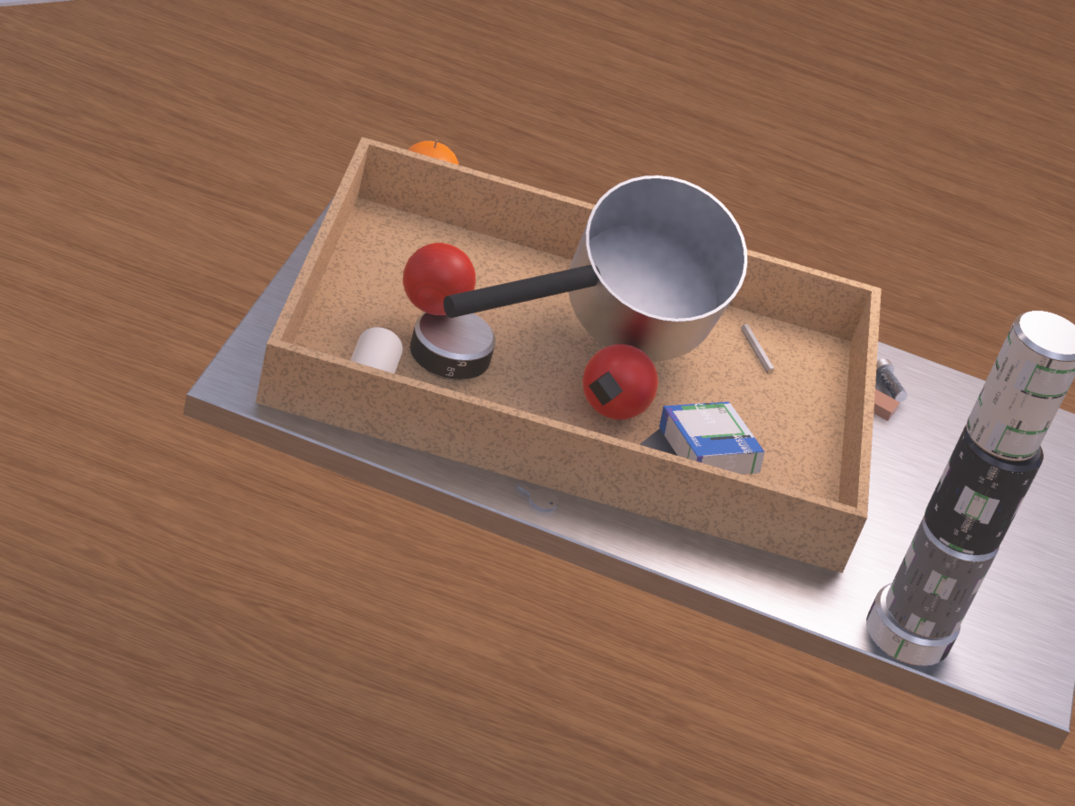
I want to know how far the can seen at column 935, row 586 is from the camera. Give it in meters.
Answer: The scene depth at the can seen at column 935, row 586 is 1.92m.
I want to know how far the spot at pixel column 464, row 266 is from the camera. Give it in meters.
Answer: The scene depth at the spot at pixel column 464, row 266 is 2.13m.
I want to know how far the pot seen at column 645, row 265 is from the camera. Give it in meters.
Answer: The scene depth at the pot seen at column 645, row 265 is 2.23m.
